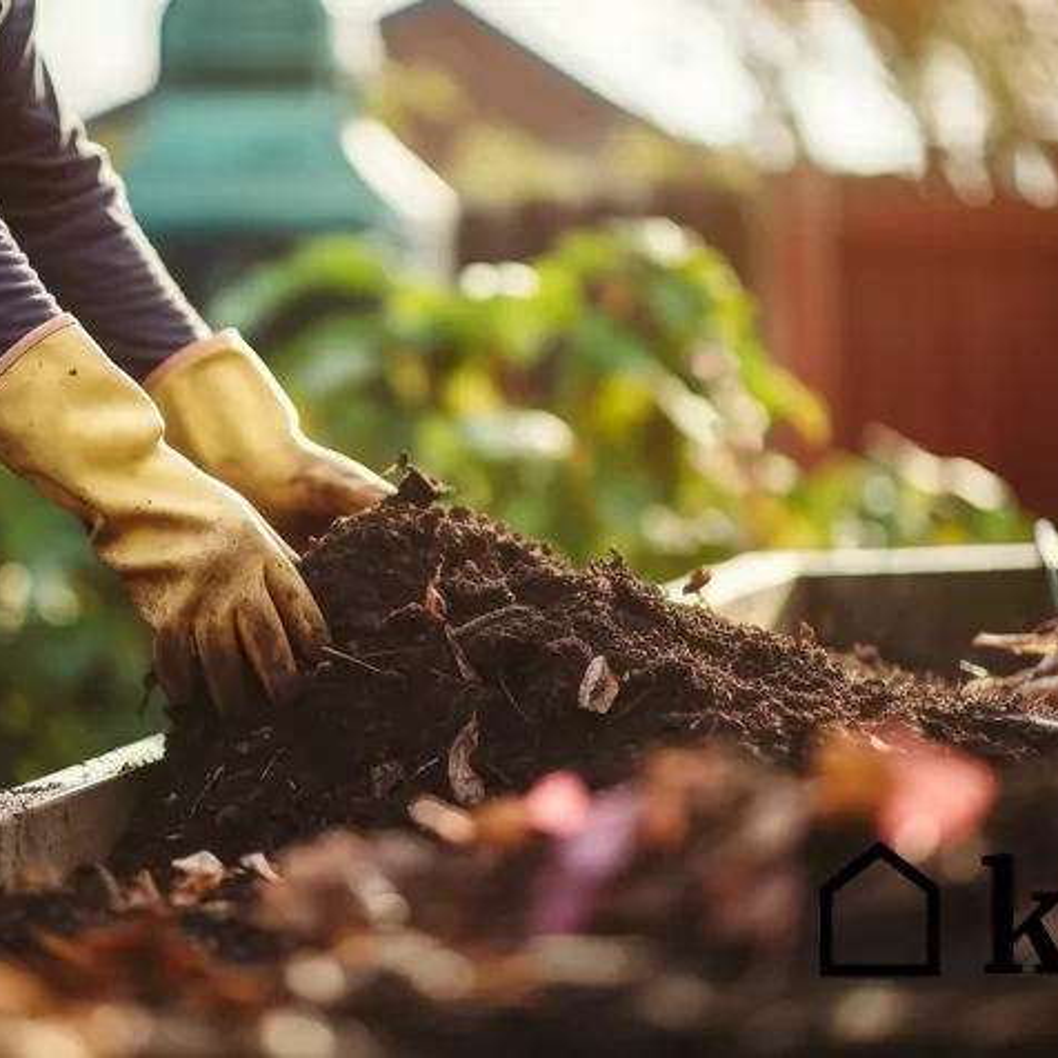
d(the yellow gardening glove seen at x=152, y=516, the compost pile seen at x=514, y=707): 0.9ft
